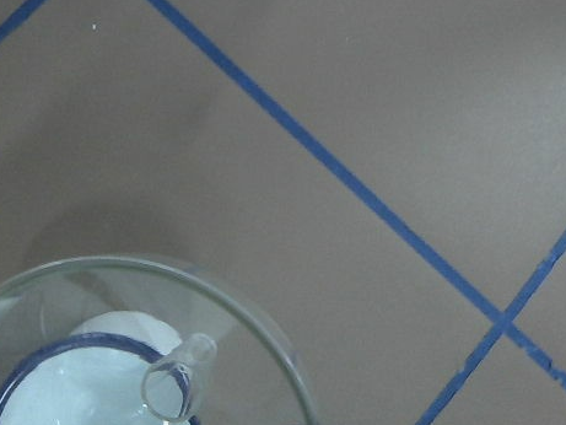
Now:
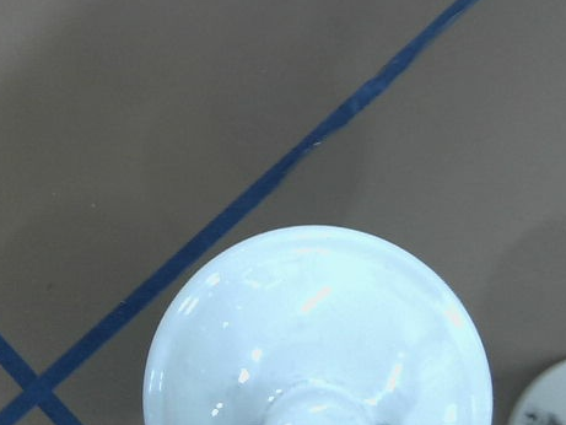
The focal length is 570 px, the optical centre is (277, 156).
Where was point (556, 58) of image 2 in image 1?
[65, 82]
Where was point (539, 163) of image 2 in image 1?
[57, 165]
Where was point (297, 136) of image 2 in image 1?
out of view
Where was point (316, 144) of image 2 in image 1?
out of view
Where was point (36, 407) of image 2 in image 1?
out of view
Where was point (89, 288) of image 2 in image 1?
out of view
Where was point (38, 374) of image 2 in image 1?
out of view
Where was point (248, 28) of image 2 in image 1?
out of view
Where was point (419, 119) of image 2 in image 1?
out of view
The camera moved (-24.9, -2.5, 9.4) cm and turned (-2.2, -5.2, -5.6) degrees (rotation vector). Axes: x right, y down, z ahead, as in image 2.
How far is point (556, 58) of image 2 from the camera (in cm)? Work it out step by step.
Match in image 1: (65, 82)
Lens distortion: small
With the camera's turn undone = (65, 82) rotated by (2.2, 5.2, 5.6) degrees = (130, 45)
Parallax in x = 130 - 556 = -426 px
Pixels from centre = 130 - 277 = -147 px
Depth = (focal length · move right - pixels from centre · move ahead) / parallax = (570 · (-24.9) - (-147) · 9.4) / (-426) = (-14193 - (-1381.8)) / (-426) = -12811.2 / (-426) = 30.1 cm
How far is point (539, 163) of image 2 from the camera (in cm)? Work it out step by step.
Match in image 1: (57, 165)
Lens distortion: small
With the camera's turn undone = (57, 165) rotated by (2.2, 5.2, 5.6) degrees = (116, 125)
Parallax in x = 116 - 539 = -423 px
Pixels from centre = 116 - 277 = -161 px
Depth = (focal length · move right - pixels from centre · move ahead) / parallax = (570 · (-24.9) - (-161) · 9.4) / (-423) = (-14193 - (-1513.4)) / (-423) = -12679.6 / (-423) = 30.0 cm
